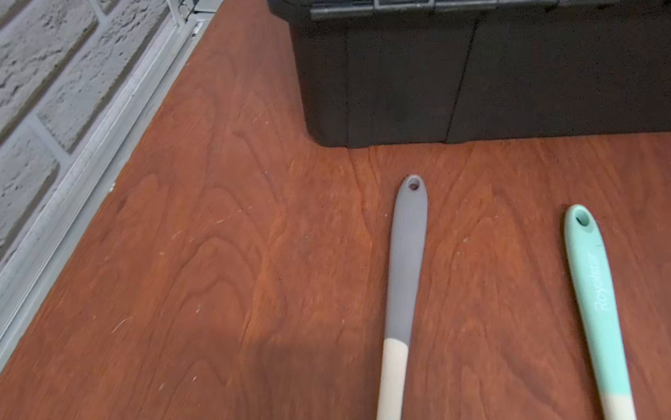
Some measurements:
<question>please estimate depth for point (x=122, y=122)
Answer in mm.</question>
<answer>352 mm.</answer>
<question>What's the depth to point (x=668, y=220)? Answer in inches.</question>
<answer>9.1 in.</answer>
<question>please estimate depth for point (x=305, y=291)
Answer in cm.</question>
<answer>21.3 cm.</answer>
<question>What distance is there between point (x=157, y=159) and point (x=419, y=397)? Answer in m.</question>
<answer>0.247 m.</answer>
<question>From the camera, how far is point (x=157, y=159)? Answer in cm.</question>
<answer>29.0 cm.</answer>
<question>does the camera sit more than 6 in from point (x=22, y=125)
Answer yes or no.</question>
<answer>Yes.</answer>
